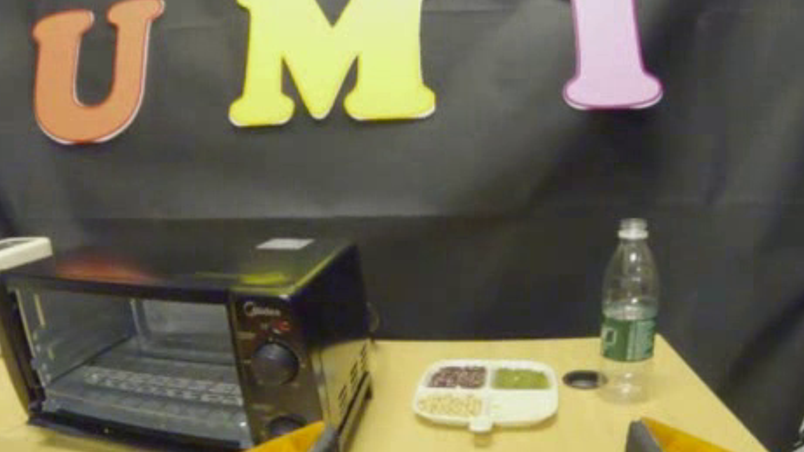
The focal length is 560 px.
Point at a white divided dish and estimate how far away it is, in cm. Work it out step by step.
Pixel: (485, 407)
Edges: (414, 397), (557, 397)
Size in the image = 557 - 414 = 143 px
True size ≈ 15.5 cm
Depth = focal length * true size / size in the image = 560 * 15.5 / 143 = 60.7 cm
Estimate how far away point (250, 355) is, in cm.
39.4
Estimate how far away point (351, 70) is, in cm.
87.6
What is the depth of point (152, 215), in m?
0.86
